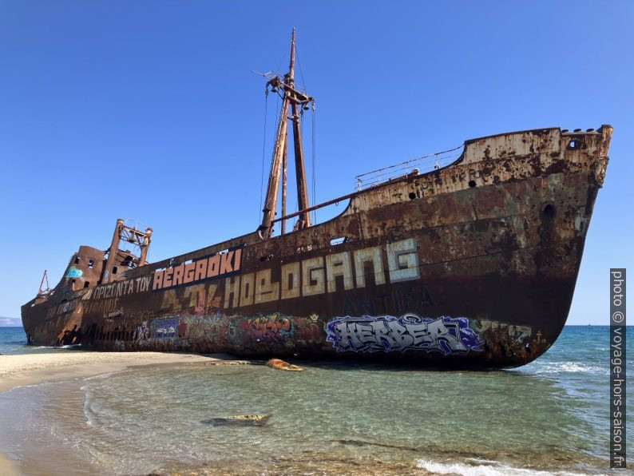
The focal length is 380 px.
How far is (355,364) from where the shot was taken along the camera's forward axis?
11883 mm

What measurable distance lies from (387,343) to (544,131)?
24.6 ft

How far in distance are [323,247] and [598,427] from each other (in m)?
9.16

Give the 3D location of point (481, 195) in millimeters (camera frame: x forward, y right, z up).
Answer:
(11164, 4783, 1239)

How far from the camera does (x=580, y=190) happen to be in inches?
405

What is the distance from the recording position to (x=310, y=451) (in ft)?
14.5

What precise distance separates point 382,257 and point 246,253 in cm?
665

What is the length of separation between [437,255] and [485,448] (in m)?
7.15

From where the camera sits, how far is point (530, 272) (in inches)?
409

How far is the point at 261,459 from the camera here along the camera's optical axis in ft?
13.6

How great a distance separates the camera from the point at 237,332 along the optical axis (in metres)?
15.8

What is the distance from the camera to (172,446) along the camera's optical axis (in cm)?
447

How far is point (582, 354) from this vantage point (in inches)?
952

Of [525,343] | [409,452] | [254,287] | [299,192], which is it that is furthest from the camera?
[299,192]

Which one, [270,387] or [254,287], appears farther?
[254,287]

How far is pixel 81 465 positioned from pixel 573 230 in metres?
11.5

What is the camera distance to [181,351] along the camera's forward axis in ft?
60.4

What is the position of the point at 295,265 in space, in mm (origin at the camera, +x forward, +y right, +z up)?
(14438, -824, -1034)

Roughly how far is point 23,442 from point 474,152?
11.8 m

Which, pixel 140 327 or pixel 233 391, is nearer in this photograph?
pixel 233 391

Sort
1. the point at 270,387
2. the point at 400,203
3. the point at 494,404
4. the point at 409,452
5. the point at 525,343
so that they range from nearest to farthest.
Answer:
1. the point at 409,452
2. the point at 494,404
3. the point at 270,387
4. the point at 525,343
5. the point at 400,203

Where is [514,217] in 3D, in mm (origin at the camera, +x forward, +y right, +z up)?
(10742, 5517, 568)

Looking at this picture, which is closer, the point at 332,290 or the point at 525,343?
the point at 525,343
